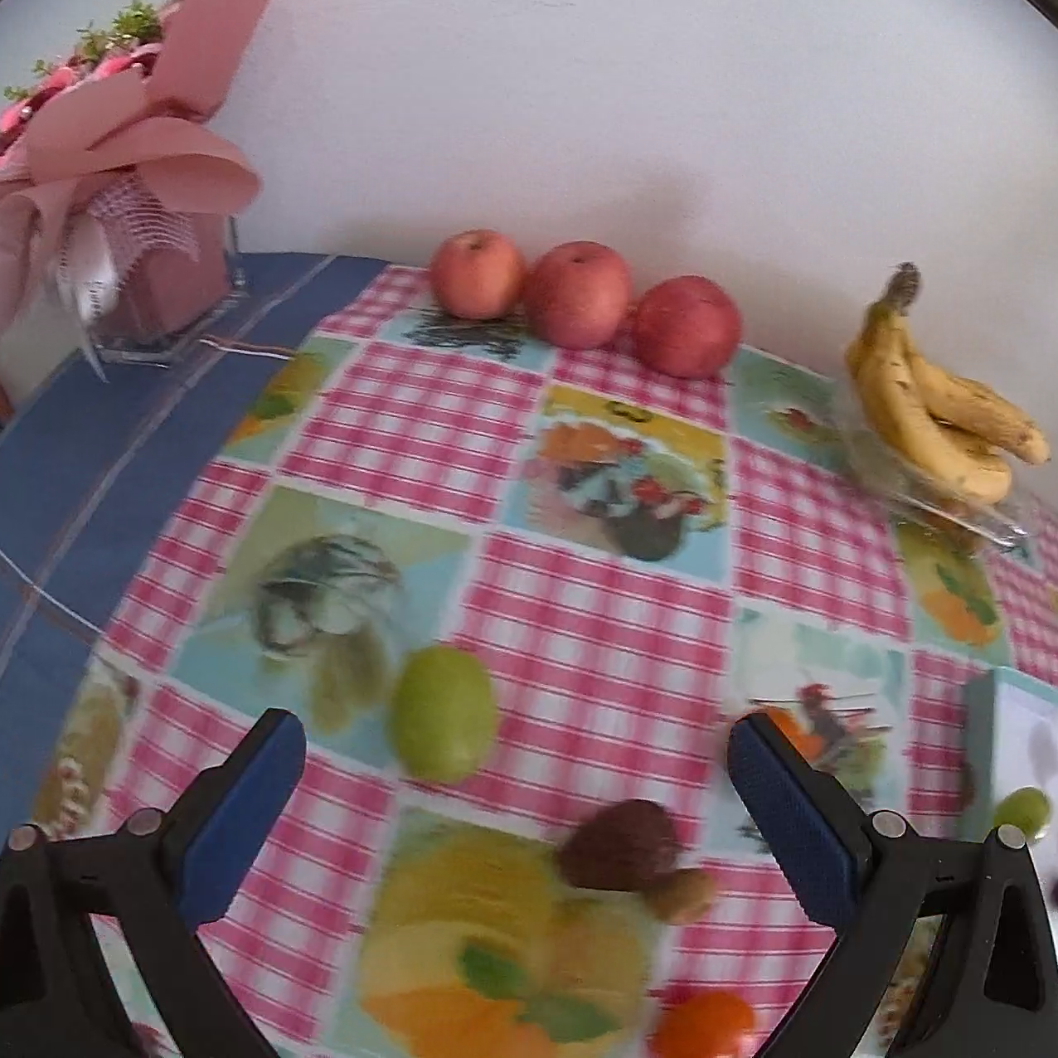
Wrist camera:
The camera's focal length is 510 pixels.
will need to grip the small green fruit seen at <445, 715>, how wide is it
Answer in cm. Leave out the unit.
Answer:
3.7
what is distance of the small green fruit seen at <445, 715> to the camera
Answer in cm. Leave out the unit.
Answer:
16.2
